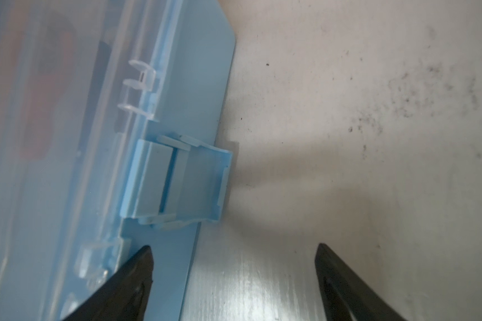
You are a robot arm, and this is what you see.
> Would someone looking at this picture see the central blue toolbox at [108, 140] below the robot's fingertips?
no
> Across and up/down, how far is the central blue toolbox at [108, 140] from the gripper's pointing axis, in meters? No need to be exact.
left by 0.05 meters, up by 0.06 meters
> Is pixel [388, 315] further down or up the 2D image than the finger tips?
down
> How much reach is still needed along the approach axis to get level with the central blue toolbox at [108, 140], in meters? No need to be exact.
0.01 meters
